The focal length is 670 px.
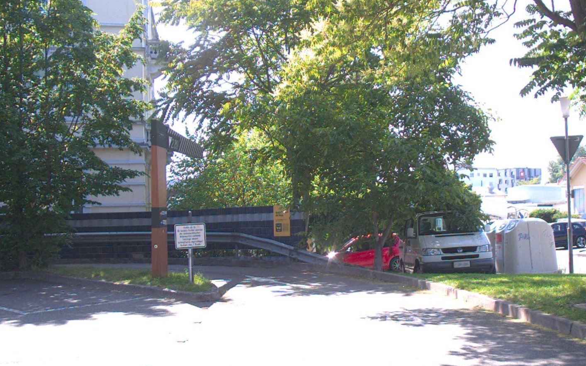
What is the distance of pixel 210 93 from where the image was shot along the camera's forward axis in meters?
20.3

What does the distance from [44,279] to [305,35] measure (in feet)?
32.4

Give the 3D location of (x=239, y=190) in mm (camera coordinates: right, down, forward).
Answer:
(-1979, 253, 25187)

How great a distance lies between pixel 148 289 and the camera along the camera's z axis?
13.2 meters

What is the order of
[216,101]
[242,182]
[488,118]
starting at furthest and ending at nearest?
[242,182], [216,101], [488,118]

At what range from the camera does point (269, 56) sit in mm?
21077

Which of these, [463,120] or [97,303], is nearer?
[97,303]

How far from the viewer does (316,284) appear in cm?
1428

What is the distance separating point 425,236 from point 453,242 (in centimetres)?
93

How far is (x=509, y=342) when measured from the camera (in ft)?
24.6

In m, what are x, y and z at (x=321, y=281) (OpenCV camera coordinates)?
(0.63, 2.07, 14.74)

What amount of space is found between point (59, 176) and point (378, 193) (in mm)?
7713

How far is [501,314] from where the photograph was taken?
9.28 m

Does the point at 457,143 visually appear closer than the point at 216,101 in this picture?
Yes

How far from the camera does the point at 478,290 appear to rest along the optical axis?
10804mm

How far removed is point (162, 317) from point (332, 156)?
704 centimetres

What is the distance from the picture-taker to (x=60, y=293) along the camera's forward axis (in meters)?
14.2

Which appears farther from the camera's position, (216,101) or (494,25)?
(216,101)

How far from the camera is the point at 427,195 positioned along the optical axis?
1553cm

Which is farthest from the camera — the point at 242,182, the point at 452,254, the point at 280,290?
the point at 242,182

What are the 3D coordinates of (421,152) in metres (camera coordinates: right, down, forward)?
(3.25, -0.74, 16.86)

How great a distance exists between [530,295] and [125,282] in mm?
8388

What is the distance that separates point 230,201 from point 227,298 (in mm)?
13341
